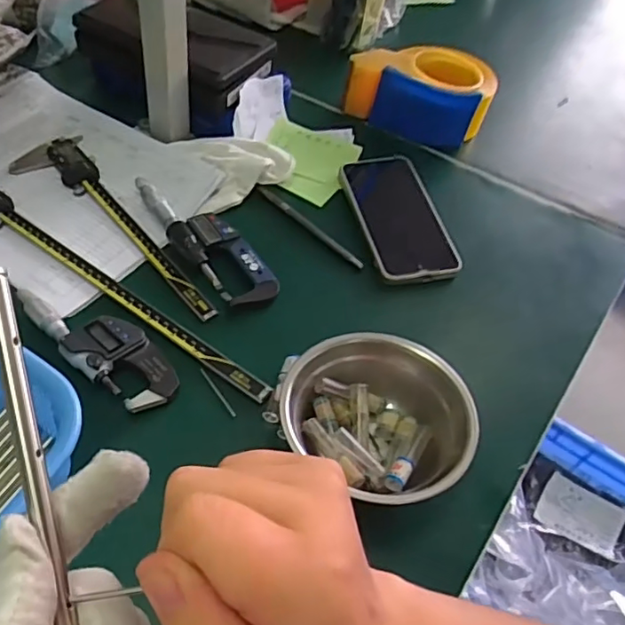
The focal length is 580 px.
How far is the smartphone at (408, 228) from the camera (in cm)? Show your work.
Edge pixels: (367, 159), (428, 282)
Physical size across the line of sight ≈ 12.9 cm
Size in pixels = sqrt((428 - 367)^2 + (282 - 159)^2) = 137 px
Distance = focal length * physical size / size in pixels = 580 * 12.9 / 137 = 54.6 cm
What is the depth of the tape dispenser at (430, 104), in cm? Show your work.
Edge pixels: (344, 96), (494, 96)
Physical size across the line of sight ≈ 16.2 cm
Size in pixels = 494 - 344 = 150 px
Distance = focal length * physical size / size in pixels = 580 * 16.2 / 150 = 62.6 cm
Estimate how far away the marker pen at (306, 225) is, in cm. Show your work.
Edge pixels: (260, 185), (361, 270)
Physical size across the line of sight ≈ 12.4 cm
Size in pixels = sqrt((361 - 260)^2 + (270 - 185)^2) = 132 px
Distance = focal length * physical size / size in pixels = 580 * 12.4 / 132 = 54.5 cm
